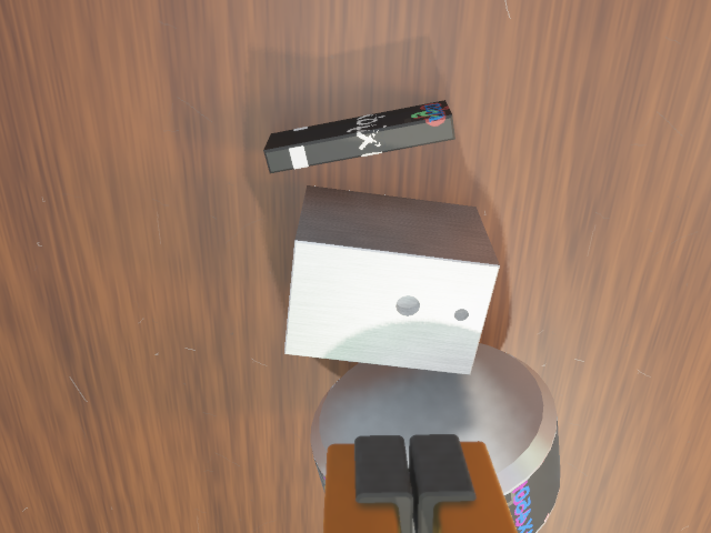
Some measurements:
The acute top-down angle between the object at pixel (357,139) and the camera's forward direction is 78°.
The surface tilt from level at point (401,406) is 90°.
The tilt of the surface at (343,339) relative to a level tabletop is 0°.
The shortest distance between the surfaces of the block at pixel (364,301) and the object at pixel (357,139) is 1.3 cm.
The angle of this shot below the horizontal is 62°.
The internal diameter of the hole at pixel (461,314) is 0.5 cm.
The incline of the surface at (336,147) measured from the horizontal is 0°.
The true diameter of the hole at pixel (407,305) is 0.8 cm.
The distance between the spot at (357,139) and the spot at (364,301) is 5.1 cm.
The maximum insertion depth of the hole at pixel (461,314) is 0.4 cm.
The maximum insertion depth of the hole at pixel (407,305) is 0.5 cm.
